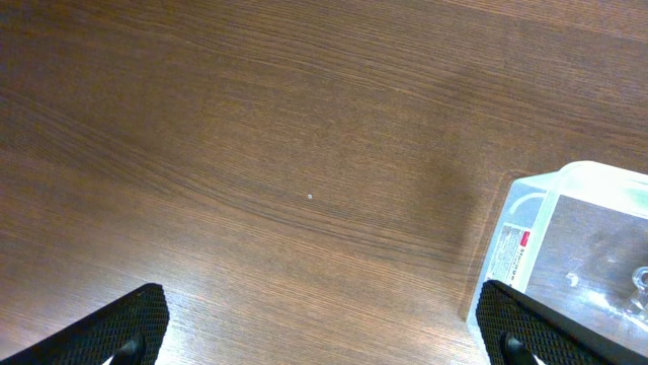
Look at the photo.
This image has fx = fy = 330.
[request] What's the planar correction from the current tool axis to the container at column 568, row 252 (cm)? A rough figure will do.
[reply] Right 24 centimetres, down 13 centimetres.
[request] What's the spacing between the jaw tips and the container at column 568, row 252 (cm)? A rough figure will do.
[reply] 34 centimetres.
